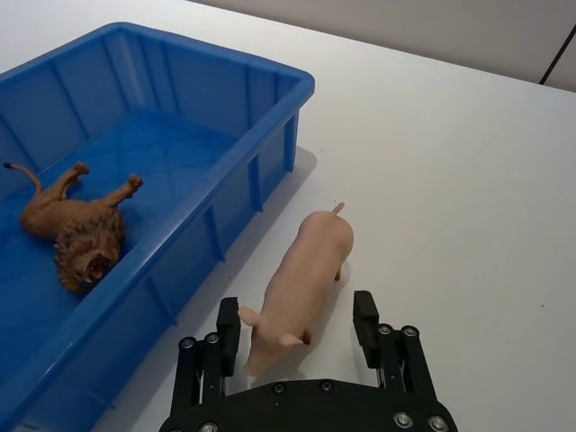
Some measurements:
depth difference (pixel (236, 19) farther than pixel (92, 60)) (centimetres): 20.0
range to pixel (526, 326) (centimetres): 19.6
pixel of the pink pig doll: (311, 265)
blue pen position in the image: blue pen not found
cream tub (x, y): not found
